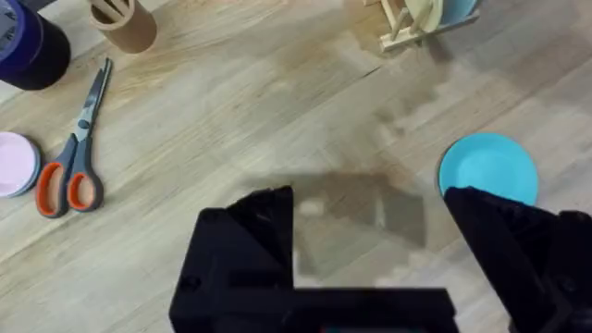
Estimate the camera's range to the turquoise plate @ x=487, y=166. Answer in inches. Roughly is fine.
about 16in
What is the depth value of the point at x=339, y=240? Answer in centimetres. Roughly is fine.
about 40cm
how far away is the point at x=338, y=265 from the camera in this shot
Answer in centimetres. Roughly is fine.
about 40cm
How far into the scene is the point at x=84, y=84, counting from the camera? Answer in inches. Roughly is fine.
about 17in
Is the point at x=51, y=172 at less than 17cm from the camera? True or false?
false
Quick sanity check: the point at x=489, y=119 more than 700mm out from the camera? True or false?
false
